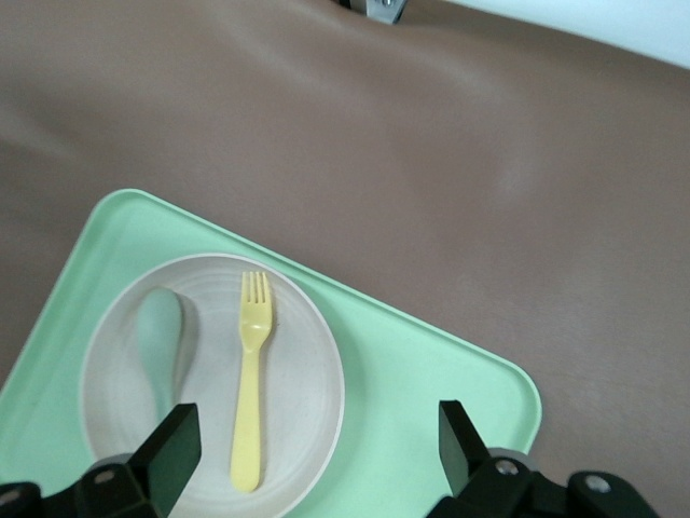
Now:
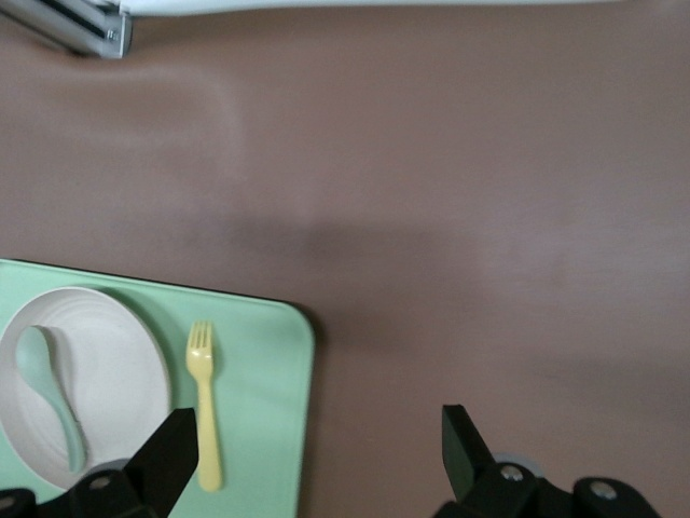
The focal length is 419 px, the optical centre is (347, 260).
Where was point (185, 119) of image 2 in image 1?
[445, 117]
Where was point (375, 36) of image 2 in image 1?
out of view
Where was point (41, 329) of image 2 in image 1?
[177, 297]
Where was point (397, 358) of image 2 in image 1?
[632, 471]
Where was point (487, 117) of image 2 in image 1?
out of view
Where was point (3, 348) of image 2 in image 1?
[120, 304]
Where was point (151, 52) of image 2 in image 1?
[425, 33]
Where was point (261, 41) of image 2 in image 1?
[563, 69]
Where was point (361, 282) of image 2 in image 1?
[611, 367]
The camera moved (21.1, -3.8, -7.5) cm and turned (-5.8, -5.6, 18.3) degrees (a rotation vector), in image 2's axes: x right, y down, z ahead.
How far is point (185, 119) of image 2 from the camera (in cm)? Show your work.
In image 1: (445, 117)
Lens distortion: small
Without the rotation = (445, 117) rotated by (5.8, 5.6, -18.3) degrees = (433, 32)
Disparity in x = 433 − 185 = 248 px
Pixels from centre = 433 − 347 = 86 px
Depth = (focal length × move right − pixels from centre × move ahead) ÷ disparity = (419 × 21.1 − 86 × (-7.5)) ÷ 248 = (8840.9 − (-645)) ÷ 248 = 9485.9 ÷ 248 = 38.2 cm
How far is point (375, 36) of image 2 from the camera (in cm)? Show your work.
In image 1: out of view, so can't triangulate
Estimated depth ≈ 33.9 cm
